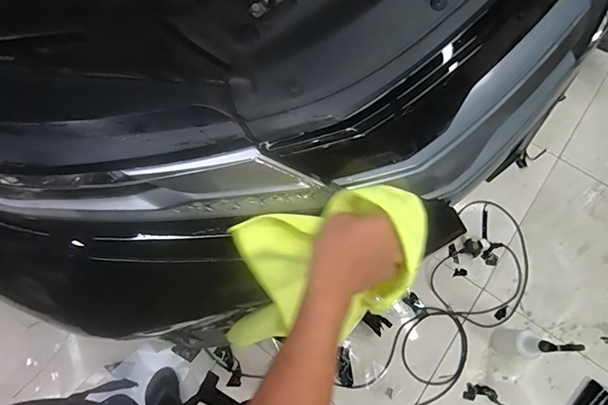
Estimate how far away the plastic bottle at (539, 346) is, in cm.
118.7
